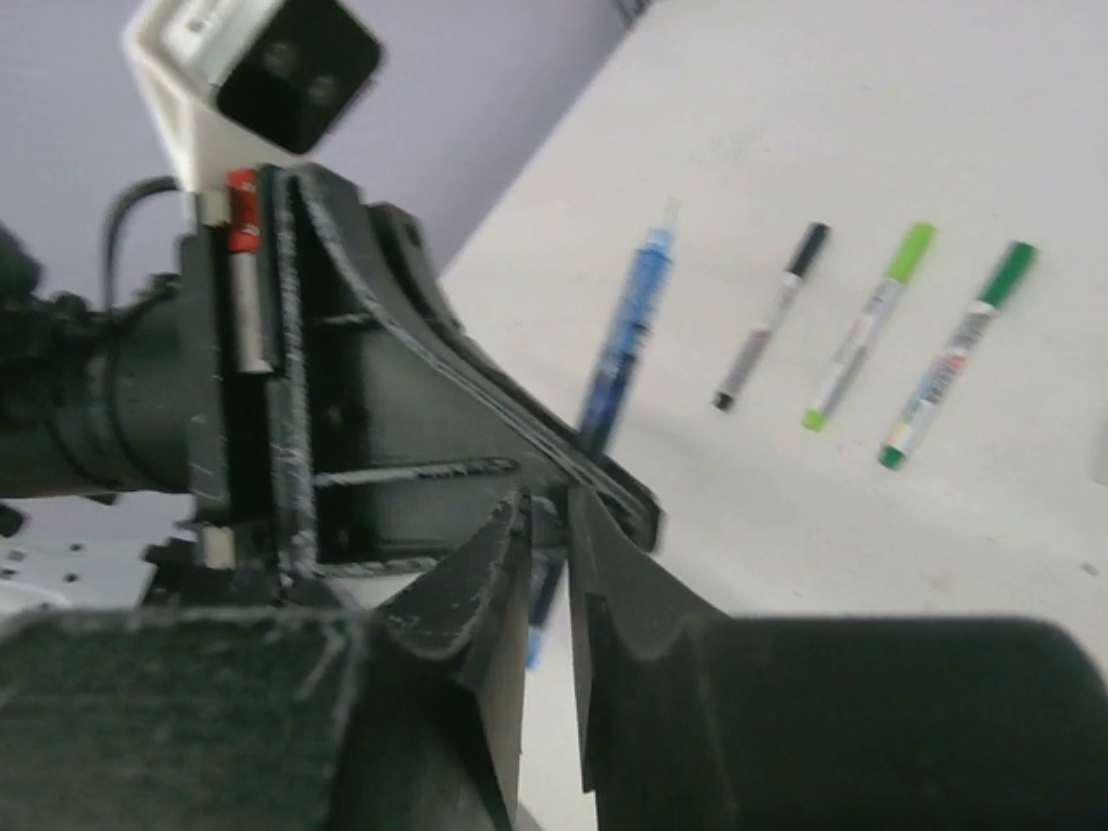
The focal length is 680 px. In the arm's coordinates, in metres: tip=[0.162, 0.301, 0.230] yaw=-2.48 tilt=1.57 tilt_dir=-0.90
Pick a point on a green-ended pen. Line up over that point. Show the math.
Green-ended pen: pixel (925, 402)
Spot straight below the gripper: (836, 723)
Error right in the image: about 0.081 m
Error up in the image: about 0.136 m
Image right, in the arm's axes = (cos(yaw), sin(yaw)) = (cos(-2.48), sin(-2.48)) = (-0.789, -0.614)
Image up, in the arm's axes = (-sin(yaw), cos(yaw)) = (0.614, -0.789)
Move = error right * image right + error up * image up = 0.081 * (-0.789, -0.614) + 0.136 * (0.614, -0.789) = (0.020, -0.157) m
New position = tip + move = (0.162, 0.301) + (0.020, -0.157) = (0.182, 0.144) m
Length of the move = sqrt(0.020^2 + (-0.157)^2) = 0.158 m
Already lined up (within 0.02 m)? 0.158 >= 0.02, so no
